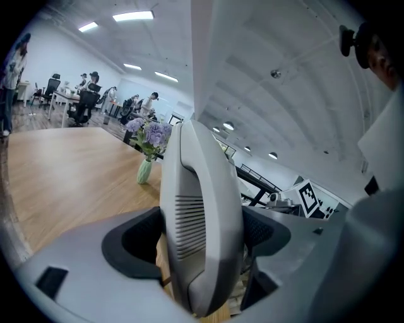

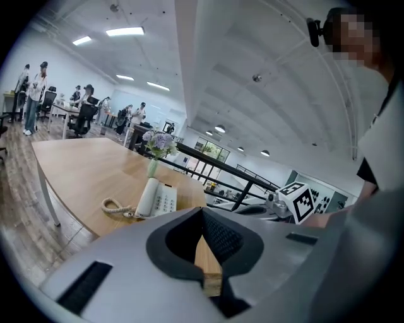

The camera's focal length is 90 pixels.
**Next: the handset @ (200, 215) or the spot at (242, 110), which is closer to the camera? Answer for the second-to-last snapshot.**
the handset @ (200, 215)

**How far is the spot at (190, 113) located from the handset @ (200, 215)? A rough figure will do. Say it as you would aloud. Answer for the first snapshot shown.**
seventeen feet

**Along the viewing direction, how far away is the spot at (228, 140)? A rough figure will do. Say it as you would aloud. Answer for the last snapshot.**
twenty feet

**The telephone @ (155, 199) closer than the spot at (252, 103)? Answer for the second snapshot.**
yes

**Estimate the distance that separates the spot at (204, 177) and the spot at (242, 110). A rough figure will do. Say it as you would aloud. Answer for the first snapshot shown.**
sixteen feet

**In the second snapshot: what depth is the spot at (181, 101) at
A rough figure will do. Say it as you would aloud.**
fifteen feet

